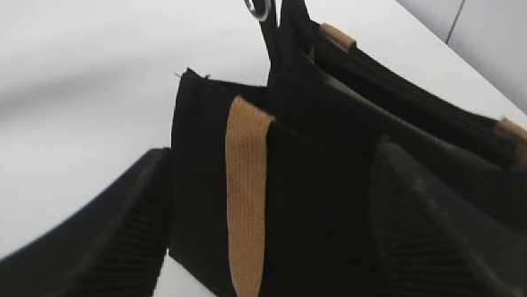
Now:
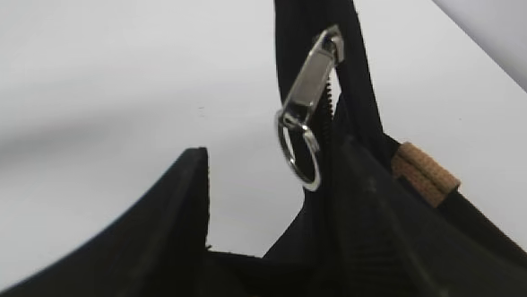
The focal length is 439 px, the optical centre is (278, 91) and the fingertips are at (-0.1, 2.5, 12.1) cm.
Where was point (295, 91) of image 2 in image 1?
out of view
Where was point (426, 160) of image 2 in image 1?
[336, 31]
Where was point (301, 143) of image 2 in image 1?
out of view
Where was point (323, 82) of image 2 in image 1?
out of view
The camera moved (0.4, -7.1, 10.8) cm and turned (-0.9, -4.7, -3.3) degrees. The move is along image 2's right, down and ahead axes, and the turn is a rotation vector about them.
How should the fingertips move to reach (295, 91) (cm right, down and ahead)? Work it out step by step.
In image 1: out of view, so can't triangulate
Depth ~ 12.5 cm
Right of the camera = (x - centre x) * depth / focal length = (295 - 278) * 12.5 / 439 = 0.5 cm
Down from the camera = (y - centre y) * depth / focal length = (91 - 91) * 12.5 / 439 = 0.0 cm
Offset = (right, down, depth) - fingertips = (0.5, 0.0, 12.5) - (-0.1, 2.5, 12.1) = (0.6, -2.5, 0.4) cm
Between the fingers? no
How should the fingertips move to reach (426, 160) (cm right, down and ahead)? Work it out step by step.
In image 1: (336, 31)
Lens distortion: small
Without the rotation = (336, 31) rotated by (0.9, 4.7, 3.3) degrees = (377, 28)
Disparity in y = 28 - 160 = -132 px
Pixels from centre = 28 - 91 = -63 px
Depth = (focal length * move down - pixels from centre * move ahead) / disparity = (439 * (-7.1) - (-63) * 10.8) / (-132) = (-3116.9 - (-680.4)) / (-132) = -2436.5 / (-132) = 18.5 cm
Right of the camera = (x - centre x) * depth / focal length = (426 - 278) * 18.5 / 439 = 6.2 cm
Down from the camera = (y - centre y) * depth / focal length = (160 - 91) * 18.5 / 439 = 2.9 cm
Offset = (right, down, depth) - fingertips = (6.2, 2.9, 18.5) - (-0.1, 2.5, 12.1) = (6.3, 0.4, 6.4) cm
Between the fingers? no
